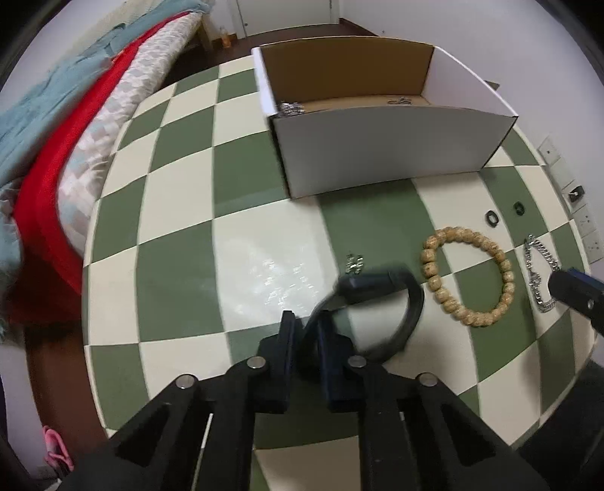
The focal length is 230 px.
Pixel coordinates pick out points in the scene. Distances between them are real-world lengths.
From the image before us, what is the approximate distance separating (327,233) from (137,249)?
0.488 ft

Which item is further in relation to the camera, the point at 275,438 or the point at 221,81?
the point at 221,81

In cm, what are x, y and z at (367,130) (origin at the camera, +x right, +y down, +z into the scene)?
(3.2, -6.4, 10.3)

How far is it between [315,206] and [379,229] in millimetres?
44

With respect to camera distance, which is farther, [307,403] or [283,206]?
[283,206]

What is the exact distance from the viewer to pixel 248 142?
176mm

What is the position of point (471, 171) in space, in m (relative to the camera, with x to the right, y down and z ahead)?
(0.144, -0.073, 0.151)

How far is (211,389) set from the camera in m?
0.066

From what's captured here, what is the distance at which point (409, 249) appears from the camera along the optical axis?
5.34 inches

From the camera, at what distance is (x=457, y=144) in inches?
4.66

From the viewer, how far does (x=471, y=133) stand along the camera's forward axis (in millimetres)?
107

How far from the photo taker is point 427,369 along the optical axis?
11.1 centimetres

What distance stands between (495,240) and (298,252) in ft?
0.491

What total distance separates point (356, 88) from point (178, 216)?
20.0 centimetres

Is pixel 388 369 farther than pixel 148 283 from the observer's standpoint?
No

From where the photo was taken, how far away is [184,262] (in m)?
0.145

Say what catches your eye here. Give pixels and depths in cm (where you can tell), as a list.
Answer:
- black band bracelet (408,314)
- white cardboard box (378,151): 12.1 cm
- wooden bead bracelet (468,276)
- small silver earring (355,263): 13.6 cm

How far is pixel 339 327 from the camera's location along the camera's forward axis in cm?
12.5
